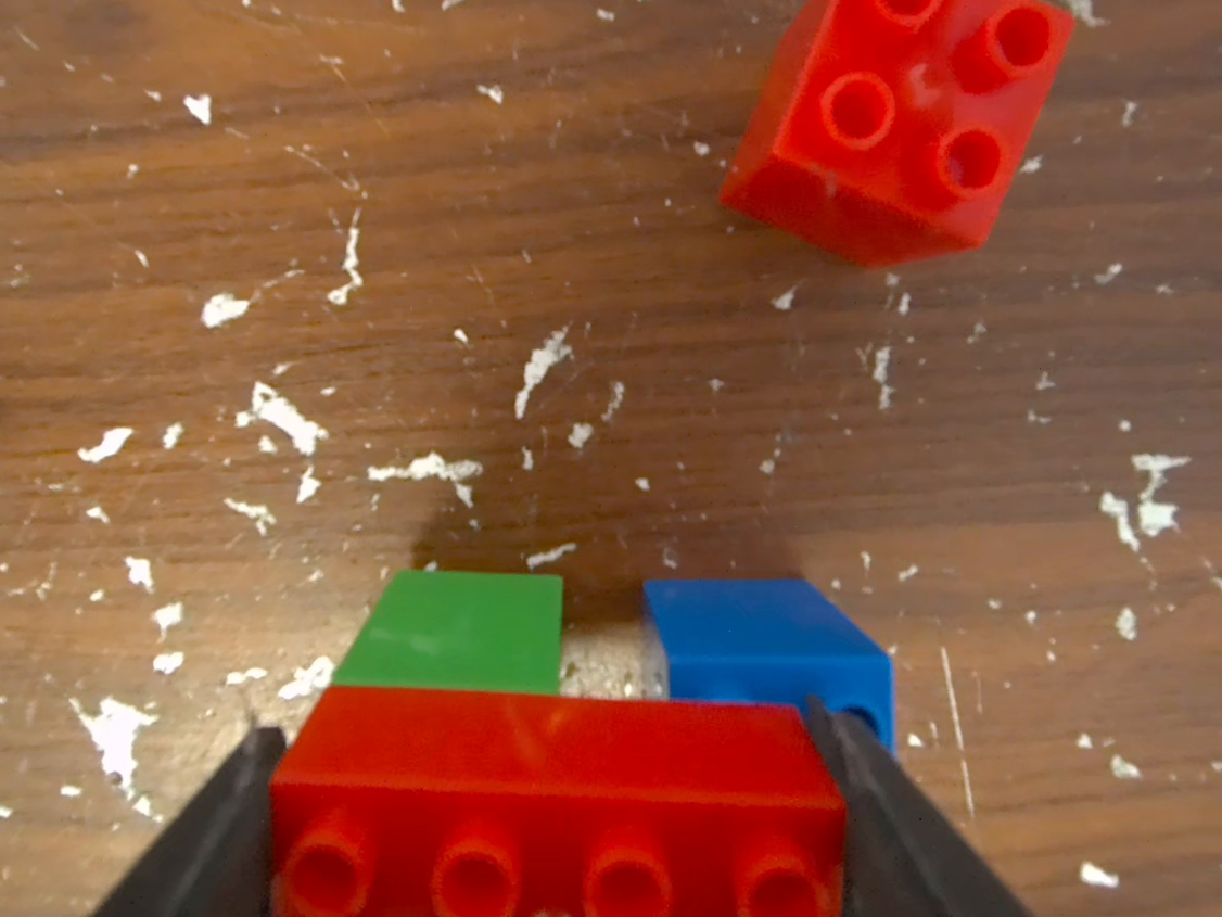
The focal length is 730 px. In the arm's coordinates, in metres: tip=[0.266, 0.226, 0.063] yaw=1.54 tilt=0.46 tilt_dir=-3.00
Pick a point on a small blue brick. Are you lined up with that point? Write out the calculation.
Small blue brick: at (751, 639)
Where the gripper would land: (533, 771)
Error right in the picture ≈ 0.032 m
Error up in the picture ≈ 0.010 m
Picture right, in the arm's axes = (cos(yaw), sin(yaw)) = (cos(1.54), sin(1.54)) = (0.031, 1.000)
Picture up, in the arm's axes = (-sin(yaw), cos(yaw)) = (-1.000, 0.031)
Move = error right × picture right + error up × picture up = 0.032 × (0.031, 1.000) + 0.010 × (-1.000, 0.031) = (-0.009, 0.032) m
Target = tip + move = (0.266, 0.226) + (-0.009, 0.032) = (0.257, 0.258) m
Length of the move = √((-0.009)² + 0.032²) = 0.033 m
Lined up (within 0.02 m)? 0.033 ≥ 0.02, so no
